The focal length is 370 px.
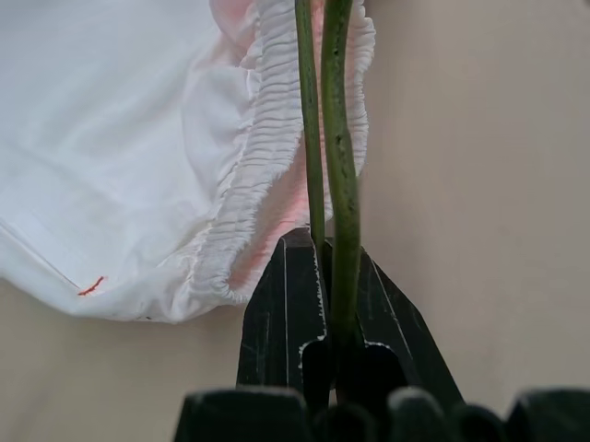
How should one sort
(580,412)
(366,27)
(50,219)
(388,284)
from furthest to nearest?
1. (50,219)
2. (366,27)
3. (388,284)
4. (580,412)

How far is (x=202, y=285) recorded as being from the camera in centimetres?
10.9

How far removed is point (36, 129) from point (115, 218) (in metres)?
0.071

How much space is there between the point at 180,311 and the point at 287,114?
0.231 ft

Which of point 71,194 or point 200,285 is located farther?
point 71,194

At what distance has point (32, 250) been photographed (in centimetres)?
16.2

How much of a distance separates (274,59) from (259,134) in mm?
24

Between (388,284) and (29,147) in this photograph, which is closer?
(388,284)

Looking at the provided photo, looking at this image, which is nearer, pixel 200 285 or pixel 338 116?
pixel 338 116

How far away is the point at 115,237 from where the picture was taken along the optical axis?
6.67 inches

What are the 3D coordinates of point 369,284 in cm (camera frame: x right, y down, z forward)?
(1.4, 1.2, 6.7)

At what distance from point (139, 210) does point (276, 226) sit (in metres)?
0.095

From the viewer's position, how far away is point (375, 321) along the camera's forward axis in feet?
0.201

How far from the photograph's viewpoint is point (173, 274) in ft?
0.388

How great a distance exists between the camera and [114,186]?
0.180 meters

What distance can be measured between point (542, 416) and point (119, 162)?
0.632 feet

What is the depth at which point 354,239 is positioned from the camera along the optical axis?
0.063 metres

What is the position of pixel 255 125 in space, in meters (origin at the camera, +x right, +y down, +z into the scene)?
(-0.011, -0.029, 0.113)

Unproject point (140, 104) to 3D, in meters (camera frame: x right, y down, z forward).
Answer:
(-0.082, -0.062, 0.195)

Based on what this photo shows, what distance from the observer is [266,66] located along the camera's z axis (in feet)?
0.369

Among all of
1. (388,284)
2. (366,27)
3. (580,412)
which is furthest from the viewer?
(366,27)

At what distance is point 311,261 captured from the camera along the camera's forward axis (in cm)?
7.1

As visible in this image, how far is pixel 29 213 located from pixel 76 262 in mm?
38
